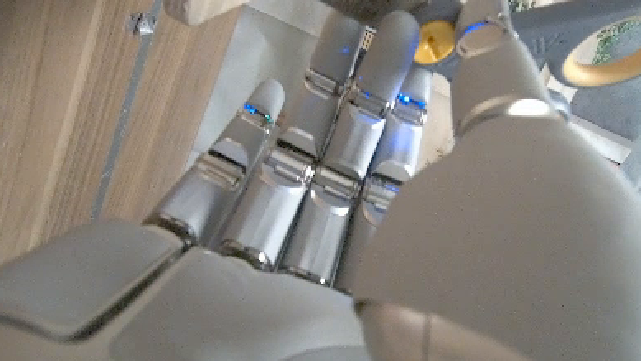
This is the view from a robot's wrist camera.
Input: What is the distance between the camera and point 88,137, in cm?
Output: 33.0 cm
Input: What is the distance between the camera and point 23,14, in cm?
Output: 21.8 cm
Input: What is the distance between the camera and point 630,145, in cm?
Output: 61.9 cm
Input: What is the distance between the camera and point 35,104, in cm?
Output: 25.6 cm
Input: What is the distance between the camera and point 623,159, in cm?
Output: 62.8 cm
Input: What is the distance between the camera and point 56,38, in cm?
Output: 24.8 cm
